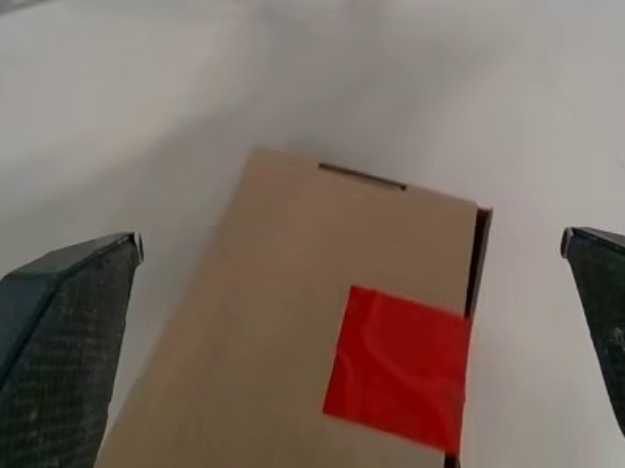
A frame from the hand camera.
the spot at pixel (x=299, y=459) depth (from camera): 168 millimetres
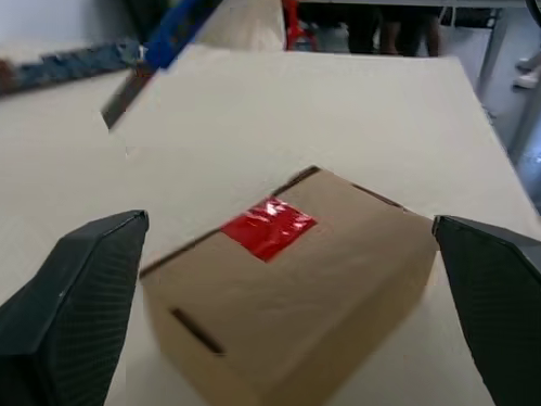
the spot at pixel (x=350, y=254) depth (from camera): 215 millimetres
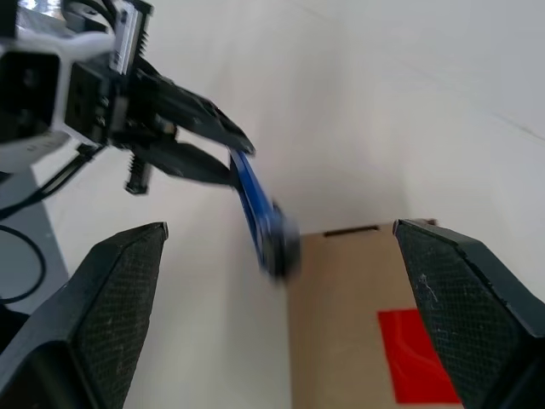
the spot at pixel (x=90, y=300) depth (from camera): 59 millimetres
